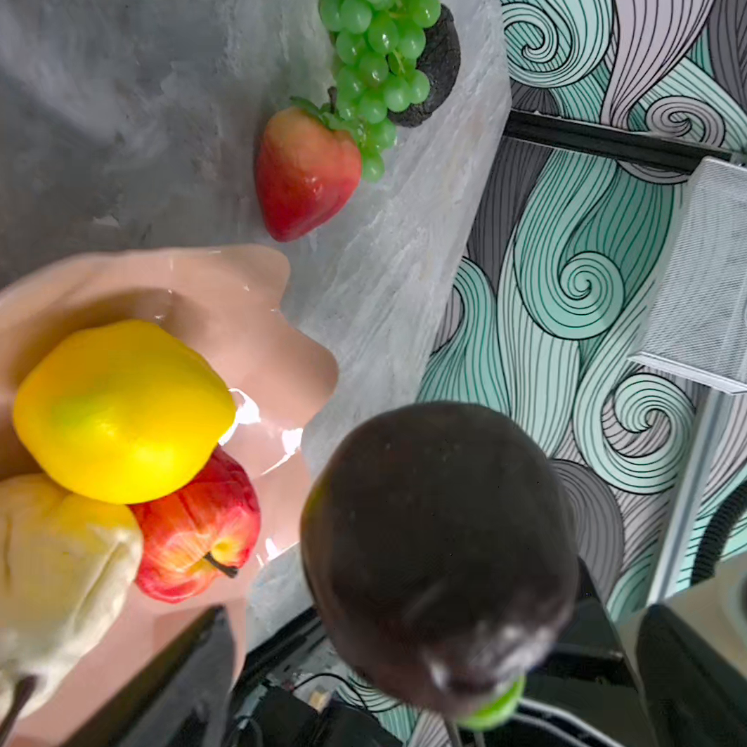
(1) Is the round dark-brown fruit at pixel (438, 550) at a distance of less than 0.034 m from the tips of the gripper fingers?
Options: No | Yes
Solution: Yes
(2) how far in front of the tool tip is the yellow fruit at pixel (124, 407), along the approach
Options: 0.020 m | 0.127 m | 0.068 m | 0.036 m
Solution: 0.068 m
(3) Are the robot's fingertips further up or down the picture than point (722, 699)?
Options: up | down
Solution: up
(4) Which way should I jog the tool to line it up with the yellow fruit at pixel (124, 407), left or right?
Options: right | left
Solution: left
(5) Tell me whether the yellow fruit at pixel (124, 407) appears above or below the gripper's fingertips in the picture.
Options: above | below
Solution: above
